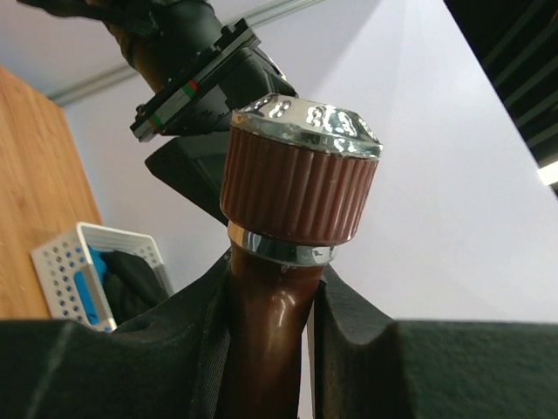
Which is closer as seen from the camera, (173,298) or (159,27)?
(173,298)

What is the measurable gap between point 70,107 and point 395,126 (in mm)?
754

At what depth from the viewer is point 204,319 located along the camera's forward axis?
8.1 cm

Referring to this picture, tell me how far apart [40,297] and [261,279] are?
1.786 feet

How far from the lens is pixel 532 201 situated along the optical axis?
0.80 metres

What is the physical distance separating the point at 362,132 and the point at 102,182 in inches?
33.84

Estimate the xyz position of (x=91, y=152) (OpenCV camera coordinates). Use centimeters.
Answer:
(-42.7, -13.0, 86.2)

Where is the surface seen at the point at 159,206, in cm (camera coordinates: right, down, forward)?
(-26.4, -0.7, 83.8)

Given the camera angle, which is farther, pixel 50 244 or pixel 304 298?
pixel 50 244

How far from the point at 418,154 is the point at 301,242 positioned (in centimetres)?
80.3

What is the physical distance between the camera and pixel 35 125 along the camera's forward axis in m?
0.72

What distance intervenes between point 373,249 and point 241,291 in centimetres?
73.1

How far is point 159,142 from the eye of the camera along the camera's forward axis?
0.86 meters

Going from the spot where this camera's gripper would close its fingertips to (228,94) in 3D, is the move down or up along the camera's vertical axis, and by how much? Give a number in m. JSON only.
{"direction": "up", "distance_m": 0.072}

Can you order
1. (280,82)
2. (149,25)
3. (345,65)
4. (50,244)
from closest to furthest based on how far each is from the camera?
(149,25)
(280,82)
(50,244)
(345,65)

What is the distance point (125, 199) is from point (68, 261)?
329 mm

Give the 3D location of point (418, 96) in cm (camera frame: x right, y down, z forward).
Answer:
(32.2, -26.1, 85.0)

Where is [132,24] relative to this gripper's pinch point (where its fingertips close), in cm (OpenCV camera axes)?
(-7.6, -11.5, 4.7)

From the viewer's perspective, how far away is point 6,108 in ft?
2.12

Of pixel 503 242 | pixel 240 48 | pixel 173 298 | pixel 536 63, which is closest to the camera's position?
pixel 173 298

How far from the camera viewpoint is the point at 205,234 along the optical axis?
2.707 feet

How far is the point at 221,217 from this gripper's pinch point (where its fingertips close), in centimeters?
5.1

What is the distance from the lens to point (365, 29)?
34.86 inches

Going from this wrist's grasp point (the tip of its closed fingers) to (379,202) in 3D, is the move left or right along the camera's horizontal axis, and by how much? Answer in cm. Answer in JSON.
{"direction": "right", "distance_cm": 22.2}

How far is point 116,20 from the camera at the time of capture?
0.653ft

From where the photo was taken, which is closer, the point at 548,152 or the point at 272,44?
the point at 272,44

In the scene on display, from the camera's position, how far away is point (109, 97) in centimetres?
88.4
